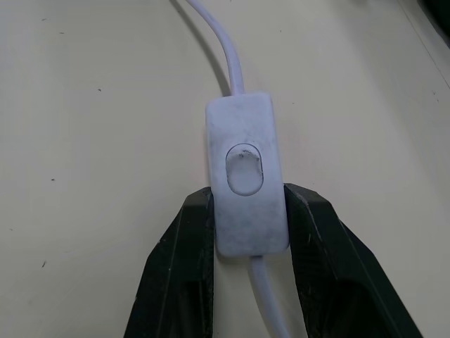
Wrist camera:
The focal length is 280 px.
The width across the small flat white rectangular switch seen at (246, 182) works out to 2 centimetres.
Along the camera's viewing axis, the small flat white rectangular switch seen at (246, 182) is 9 centimetres out.
